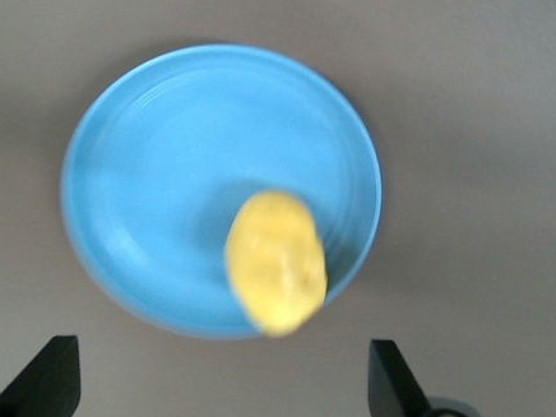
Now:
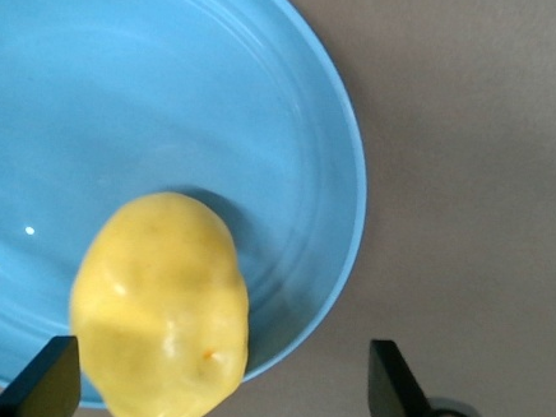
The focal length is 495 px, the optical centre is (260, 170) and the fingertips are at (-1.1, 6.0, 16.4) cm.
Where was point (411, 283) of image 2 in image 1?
[417, 231]
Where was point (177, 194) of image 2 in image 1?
[276, 190]
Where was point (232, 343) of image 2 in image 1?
[319, 268]
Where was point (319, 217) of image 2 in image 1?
[354, 196]
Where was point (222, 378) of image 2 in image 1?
[316, 288]
